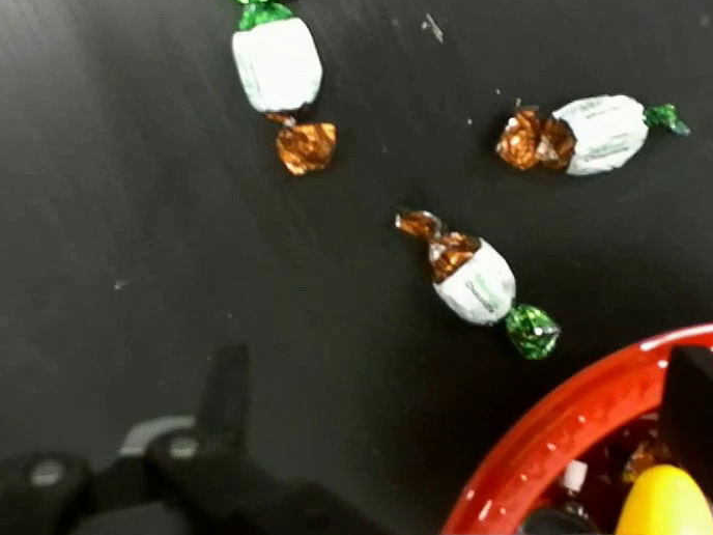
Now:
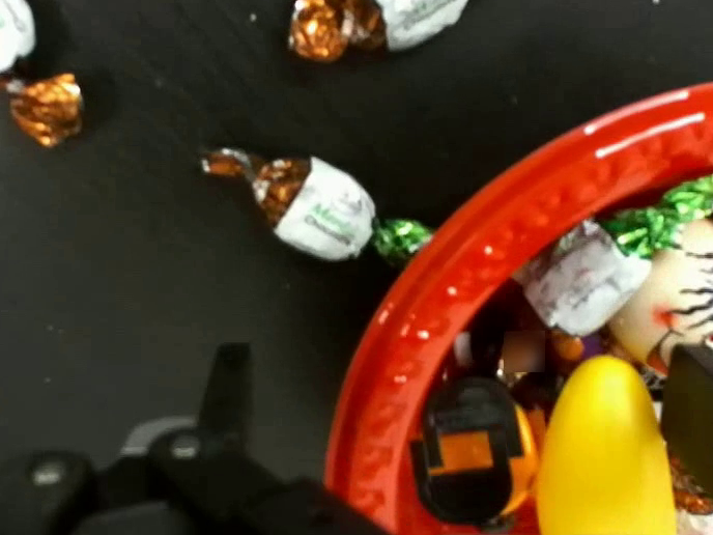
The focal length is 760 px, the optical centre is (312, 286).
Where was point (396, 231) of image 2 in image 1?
[526, 314]
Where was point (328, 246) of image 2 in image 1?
[475, 309]
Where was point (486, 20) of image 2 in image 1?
[641, 172]
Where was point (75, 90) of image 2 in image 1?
[332, 137]
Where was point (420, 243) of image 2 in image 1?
[545, 329]
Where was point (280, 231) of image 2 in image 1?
[443, 287]
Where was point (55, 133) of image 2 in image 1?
[302, 164]
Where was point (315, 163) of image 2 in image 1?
[483, 243]
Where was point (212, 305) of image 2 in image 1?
[360, 334]
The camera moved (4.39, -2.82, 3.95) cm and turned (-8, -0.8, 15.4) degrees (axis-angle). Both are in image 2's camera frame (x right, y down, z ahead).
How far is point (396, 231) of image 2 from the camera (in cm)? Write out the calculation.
Match in image 1: (526, 314)
Lens distortion: small
With the camera's turn undone = (526, 314) rotated by (8, 0.8, -15.4) degrees = (525, 148)
Disparity in x = 525 - 396 = 129 px
Pixels from centre = 525 - 312 = 213 px
Depth = (focal length * move right - pixels from centre * move ahead) / disparity = (760 * 4.39 - 213 * 3.95) / 129 = (3336.4 - 841.35) / 129 = 2495.05 / 129 = 19.3 cm
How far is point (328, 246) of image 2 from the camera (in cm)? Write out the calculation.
Match in image 1: (475, 309)
Lens distortion: small
With the camera's turn undone = (475, 309) rotated by (8, 0.8, -15.4) degrees = (474, 157)
Disparity in x = 474 - 328 = 146 px
Pixels from centre = 474 - 312 = 162 px
Depth = (focal length * move right - pixels from centre * move ahead) / disparity = (760 * 4.39 - 162 * 3.95) / 146 = (3336.4 - 639.9) / 146 = 2696.5 / 146 = 18.5 cm
